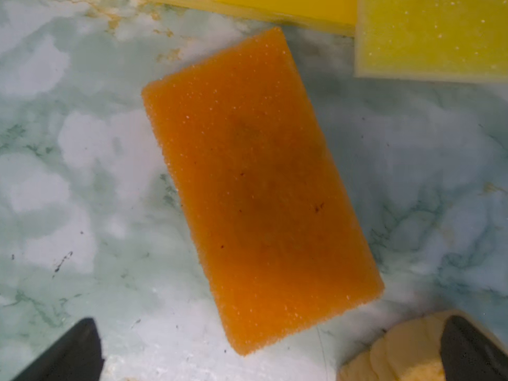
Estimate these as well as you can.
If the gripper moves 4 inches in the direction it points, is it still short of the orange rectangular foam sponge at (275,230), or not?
nope
